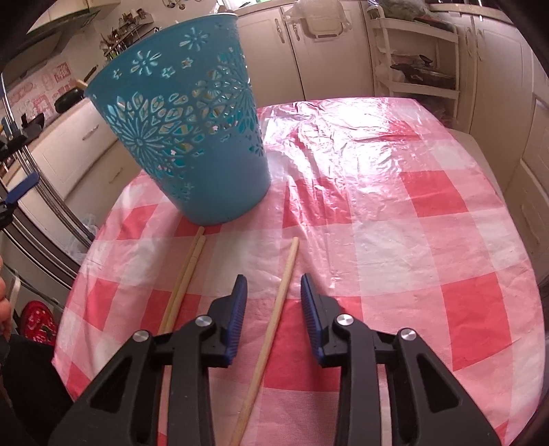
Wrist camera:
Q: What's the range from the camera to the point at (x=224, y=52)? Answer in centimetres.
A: 9.2 cm.
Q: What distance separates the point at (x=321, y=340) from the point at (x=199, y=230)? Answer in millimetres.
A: 144 mm.
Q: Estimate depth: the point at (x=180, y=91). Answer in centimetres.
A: 9.2 cm.
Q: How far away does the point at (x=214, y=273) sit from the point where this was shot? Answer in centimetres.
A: 15.1 cm.
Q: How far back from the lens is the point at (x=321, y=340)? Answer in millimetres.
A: 74 mm.
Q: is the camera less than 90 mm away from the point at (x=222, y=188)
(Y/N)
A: N.
